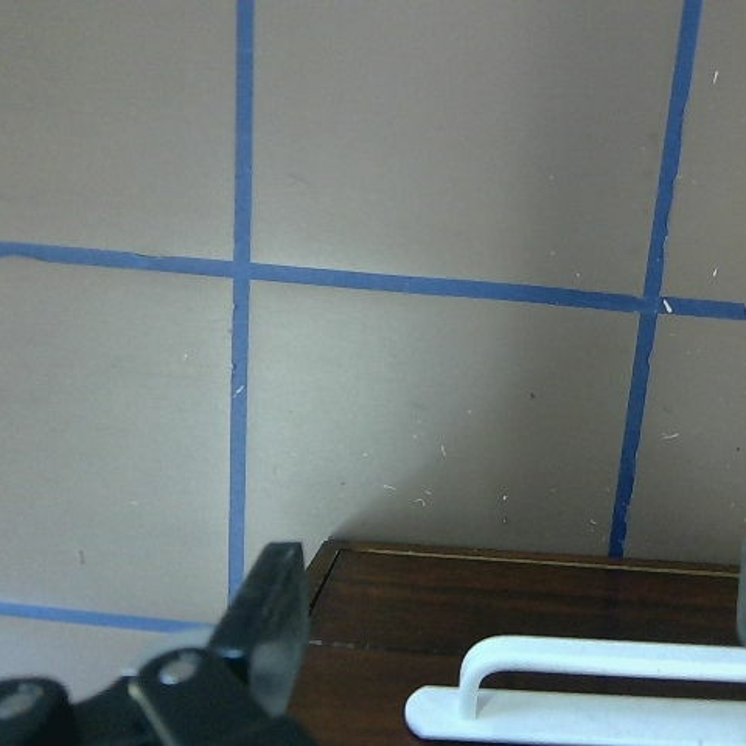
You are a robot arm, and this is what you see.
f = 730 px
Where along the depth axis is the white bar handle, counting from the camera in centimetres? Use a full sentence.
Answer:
From the viewpoint of this photo, the white bar handle is 28.7 cm away.
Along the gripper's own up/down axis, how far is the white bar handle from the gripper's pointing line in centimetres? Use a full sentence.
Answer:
The TCP, moving up or down in the tool frame to center on the white bar handle, needs to go 9.7 cm down.
